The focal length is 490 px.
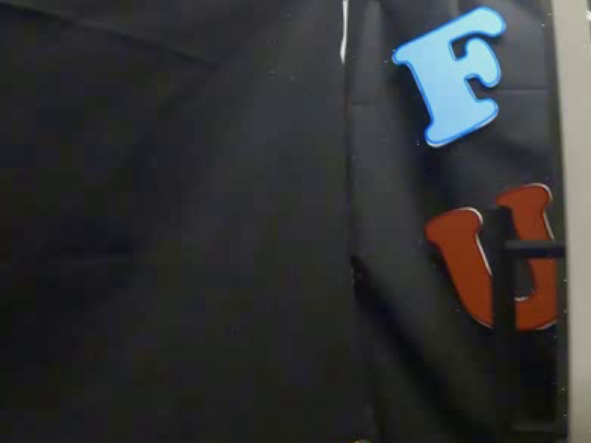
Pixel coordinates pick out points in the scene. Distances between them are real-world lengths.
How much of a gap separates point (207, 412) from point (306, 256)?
0.383 metres

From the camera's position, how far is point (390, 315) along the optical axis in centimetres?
100.8

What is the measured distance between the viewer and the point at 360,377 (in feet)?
3.327

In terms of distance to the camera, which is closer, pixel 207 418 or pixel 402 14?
pixel 207 418

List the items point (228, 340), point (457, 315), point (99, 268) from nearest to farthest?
point (99, 268)
point (228, 340)
point (457, 315)

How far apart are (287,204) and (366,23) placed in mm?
555

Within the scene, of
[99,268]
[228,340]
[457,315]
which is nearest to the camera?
[99,268]

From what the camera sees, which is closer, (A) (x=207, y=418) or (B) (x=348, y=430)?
(A) (x=207, y=418)

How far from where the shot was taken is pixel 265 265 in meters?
0.871

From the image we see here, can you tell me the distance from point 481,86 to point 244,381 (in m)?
0.804

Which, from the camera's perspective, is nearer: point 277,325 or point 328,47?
point 277,325

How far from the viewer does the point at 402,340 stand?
100.2 cm

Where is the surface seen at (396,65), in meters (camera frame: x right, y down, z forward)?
(0.210, -0.406, 1.044)

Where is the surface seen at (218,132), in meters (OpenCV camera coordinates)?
(-0.140, -0.167, 0.816)

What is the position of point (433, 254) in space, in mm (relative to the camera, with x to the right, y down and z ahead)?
(288, 80, 985)

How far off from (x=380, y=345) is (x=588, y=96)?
0.952 m

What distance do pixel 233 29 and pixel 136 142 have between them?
30.2 centimetres

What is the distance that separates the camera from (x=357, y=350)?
1018 mm

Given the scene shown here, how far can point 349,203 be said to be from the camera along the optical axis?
1054 mm

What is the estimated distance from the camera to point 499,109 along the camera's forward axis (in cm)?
90.3

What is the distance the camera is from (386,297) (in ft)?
3.310

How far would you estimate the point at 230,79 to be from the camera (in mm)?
832

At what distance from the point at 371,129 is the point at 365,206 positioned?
0.636 feet
